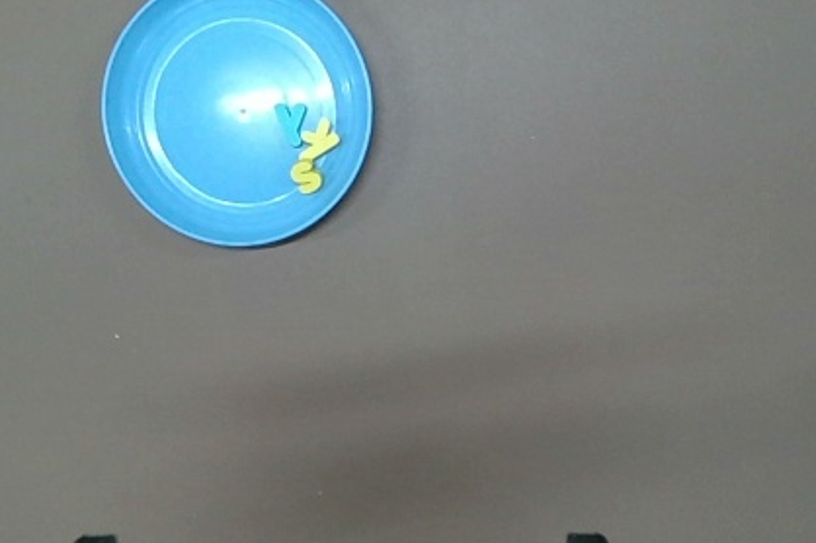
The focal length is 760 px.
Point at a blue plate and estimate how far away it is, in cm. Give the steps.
Position in the image: (233, 55)
Opposite edges: (104, 108), (371, 108)
Span in the image = 371 - 104 = 267 px
True span ≈ 19.7 cm
Distance from the camera = focal length * true span / span in the image = 760 * 19.7 / 267 = 56.1 cm
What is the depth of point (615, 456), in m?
0.592
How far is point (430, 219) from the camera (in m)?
0.577
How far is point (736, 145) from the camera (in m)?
0.563
